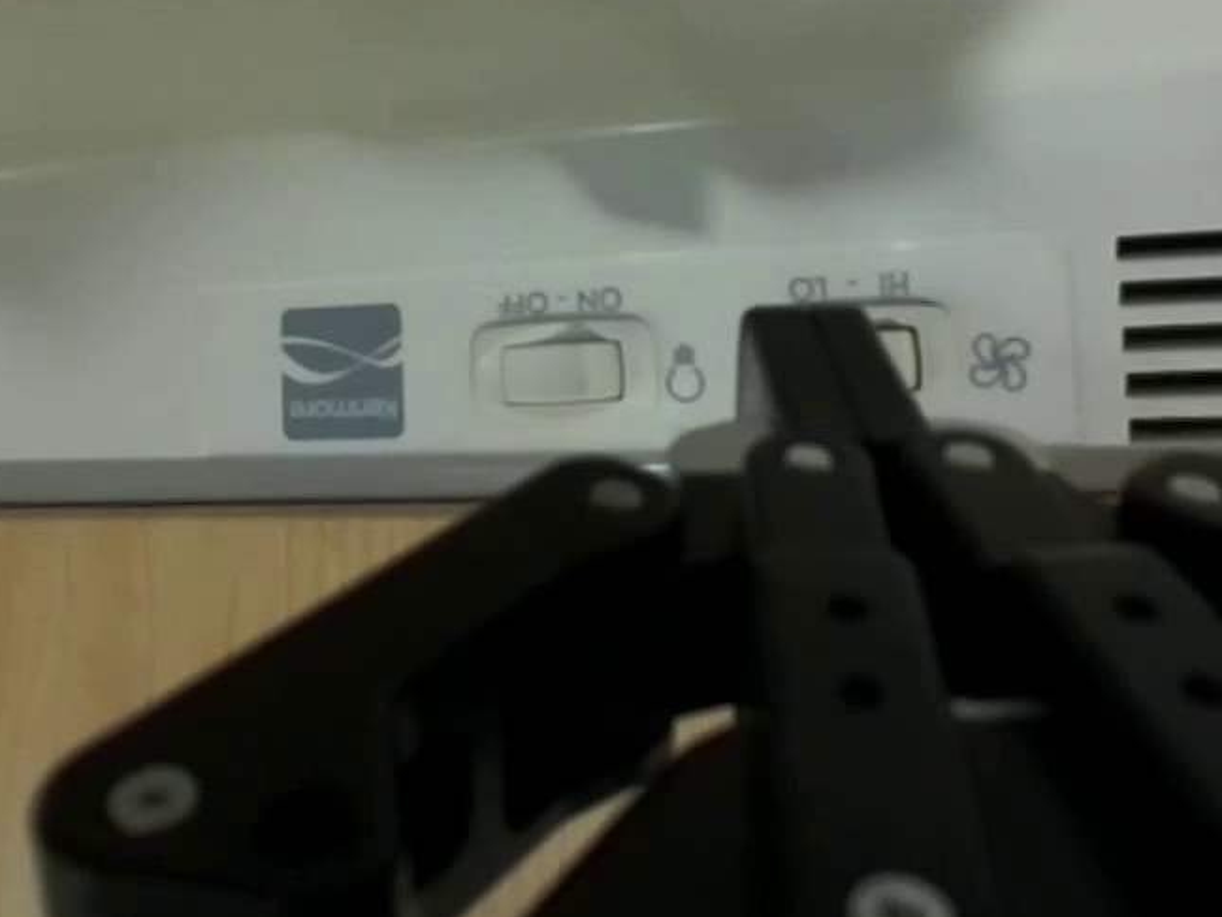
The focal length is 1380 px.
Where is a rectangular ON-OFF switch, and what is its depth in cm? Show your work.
Position in the image: (554, 371)
Endpoints: (502, 374), (624, 369)
Size in pixels = √((624 - 502)² + (374 - 369)²) = 122 px
Real size ≈ 2.0 cm
Distance from the camera = focal length · real size / size in pixels = 1380 · 2.0 / 122 = 22.6 cm
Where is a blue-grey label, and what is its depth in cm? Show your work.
Position in the image: (345, 403)
Endpoints: (339, 307), (344, 439)
Size in pixels = √((344 - 339)² + (439 - 307)²) = 132 px
Real size ≈ 2.3 cm
Distance from the camera = focal length · real size / size in pixels = 1380 · 2.3 / 132 = 24.0 cm
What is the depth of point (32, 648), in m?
0.239
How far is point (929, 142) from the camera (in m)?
0.210
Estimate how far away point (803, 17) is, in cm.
19.8
